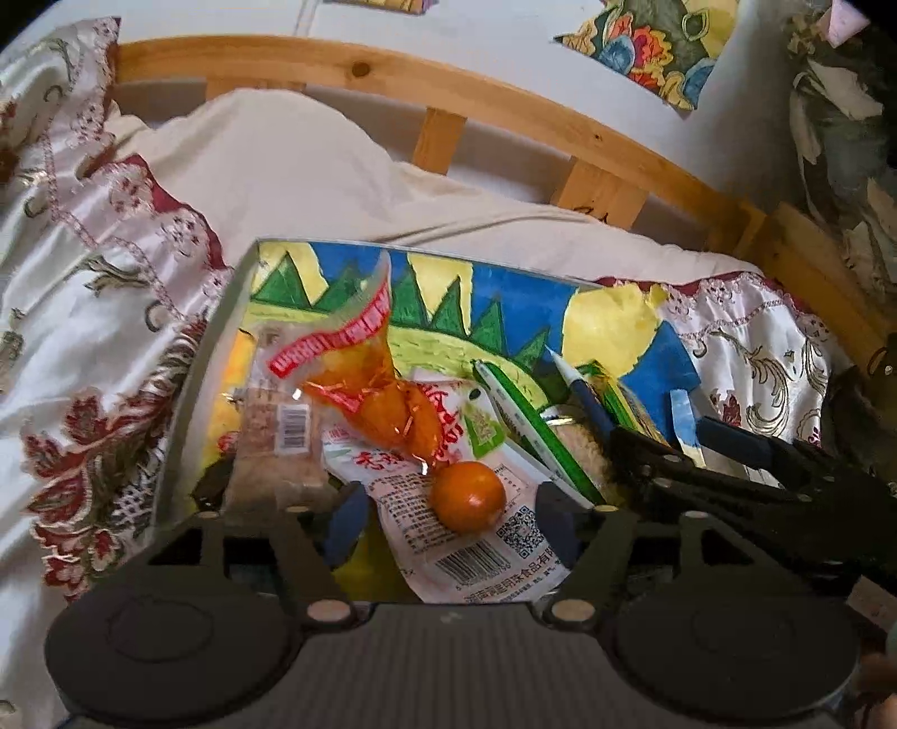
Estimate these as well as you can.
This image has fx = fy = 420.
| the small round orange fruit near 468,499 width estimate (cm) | 3.4 |
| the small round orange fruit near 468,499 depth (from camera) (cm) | 17.8 |
